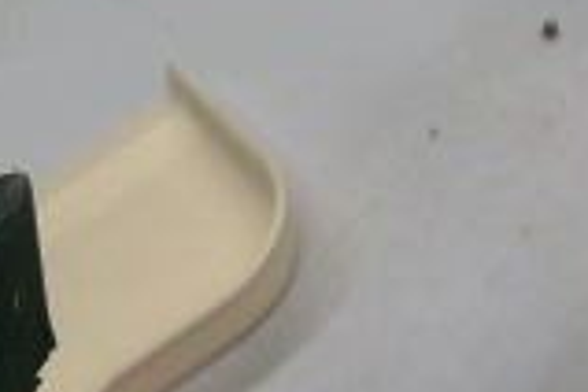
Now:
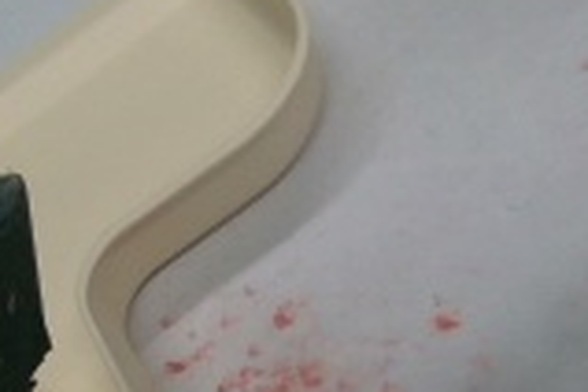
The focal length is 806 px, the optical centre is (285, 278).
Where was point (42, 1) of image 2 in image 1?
[43, 144]
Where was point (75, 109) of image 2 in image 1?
[73, 249]
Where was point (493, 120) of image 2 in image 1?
[446, 277]
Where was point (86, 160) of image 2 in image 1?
[83, 298]
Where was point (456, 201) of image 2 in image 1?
[414, 350]
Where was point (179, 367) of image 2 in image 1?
out of view
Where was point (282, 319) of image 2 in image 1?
out of view
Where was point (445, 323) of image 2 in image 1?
out of view
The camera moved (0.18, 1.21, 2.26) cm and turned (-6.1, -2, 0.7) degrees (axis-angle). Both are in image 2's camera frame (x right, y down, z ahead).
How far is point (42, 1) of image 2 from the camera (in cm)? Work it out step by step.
Match in image 1: (43, 144)
Lens distortion: small
With the camera's turn undone = (43, 144) rotated by (6.1, 2, -0.7) degrees = (66, 59)
Disparity in y = 59 - 1 = 58 px
Pixels from centre = 59 - 278 = -219 px
Depth = (focal length * move down - pixels from centre * move ahead) / disparity = (806 * 1.21 - (-219) * 2.26) / 58 = (975.26 - (-494.94)) / 58 = 1470.2 / 58 = 25.3 cm
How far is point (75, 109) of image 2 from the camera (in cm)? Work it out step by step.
Match in image 1: (73, 249)
Lens distortion: small
With the camera's turn undone = (73, 249) rotated by (6.1, 2, -0.7) degrees = (100, 165)
Disparity in y = 165 - 109 = 56 px
Pixels from centre = 165 - 278 = -113 px
Depth = (focal length * move down - pixels from centre * move ahead) / disparity = (806 * 1.21 - (-113) * 2.26) / 56 = (975.26 - (-255.38)) / 56 = 1230.64 / 56 = 22.0 cm
